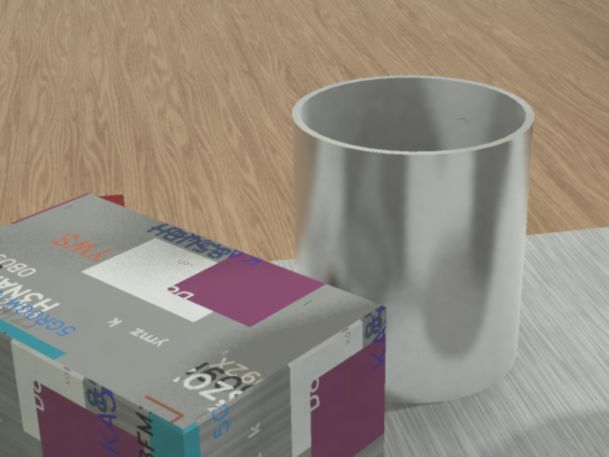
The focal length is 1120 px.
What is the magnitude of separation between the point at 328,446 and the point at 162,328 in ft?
0.173

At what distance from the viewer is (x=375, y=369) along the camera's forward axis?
0.979ft

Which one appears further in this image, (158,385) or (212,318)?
(212,318)

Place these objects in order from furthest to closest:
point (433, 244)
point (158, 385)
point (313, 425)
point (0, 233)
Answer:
1. point (433, 244)
2. point (0, 233)
3. point (313, 425)
4. point (158, 385)

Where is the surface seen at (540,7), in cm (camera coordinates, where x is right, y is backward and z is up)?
(87.0, -413.5, 81.4)

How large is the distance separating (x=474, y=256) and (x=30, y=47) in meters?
3.543

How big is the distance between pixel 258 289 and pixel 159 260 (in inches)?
1.35

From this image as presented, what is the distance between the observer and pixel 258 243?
7.729 feet

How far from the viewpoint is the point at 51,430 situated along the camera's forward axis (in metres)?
0.283

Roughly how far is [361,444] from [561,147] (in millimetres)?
2623

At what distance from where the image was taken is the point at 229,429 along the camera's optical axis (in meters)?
0.257

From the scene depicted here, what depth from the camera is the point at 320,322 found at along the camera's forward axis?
0.940 ft

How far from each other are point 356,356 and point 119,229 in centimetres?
9.1

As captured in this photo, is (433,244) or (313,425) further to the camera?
(433,244)

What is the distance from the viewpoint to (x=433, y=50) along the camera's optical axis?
11.934ft

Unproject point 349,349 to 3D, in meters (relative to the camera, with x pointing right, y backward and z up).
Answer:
(0.012, -0.286, -0.031)

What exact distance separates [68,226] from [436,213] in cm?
13.0

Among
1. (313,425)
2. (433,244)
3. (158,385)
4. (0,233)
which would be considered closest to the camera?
(158,385)

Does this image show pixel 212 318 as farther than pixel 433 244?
No

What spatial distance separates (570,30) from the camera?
383.0cm

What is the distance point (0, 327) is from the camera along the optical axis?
0.941ft

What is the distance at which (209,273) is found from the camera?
1.024 feet

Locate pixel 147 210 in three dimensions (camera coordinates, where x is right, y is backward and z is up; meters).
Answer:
(-0.353, -2.517, 0.039)
